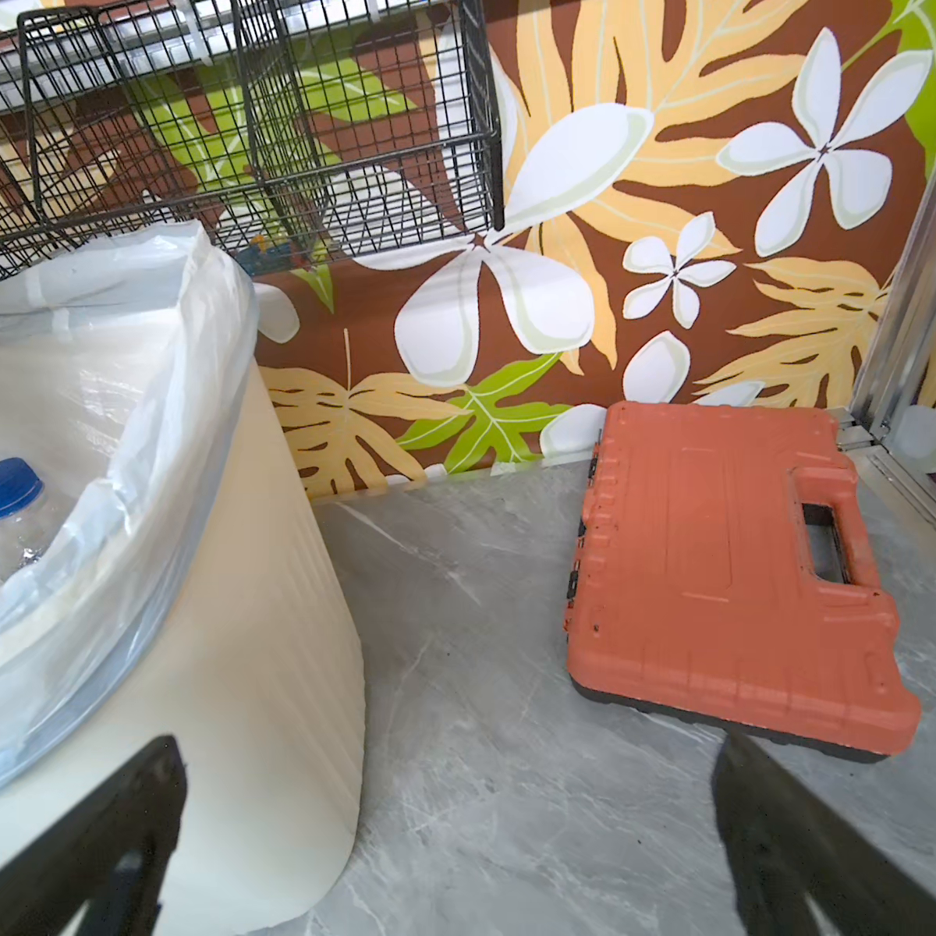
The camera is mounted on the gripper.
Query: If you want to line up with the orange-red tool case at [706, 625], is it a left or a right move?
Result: Right, that's it.
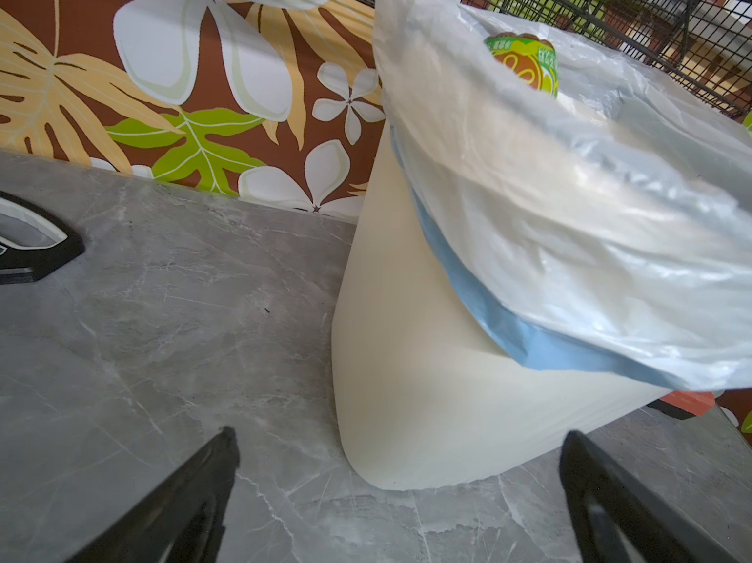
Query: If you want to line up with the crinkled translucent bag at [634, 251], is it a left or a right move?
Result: Right, that's it.
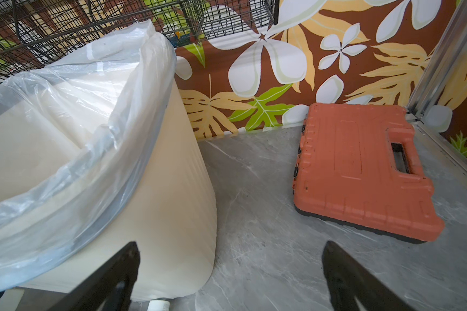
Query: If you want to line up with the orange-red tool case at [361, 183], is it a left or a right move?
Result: Right, that's it.
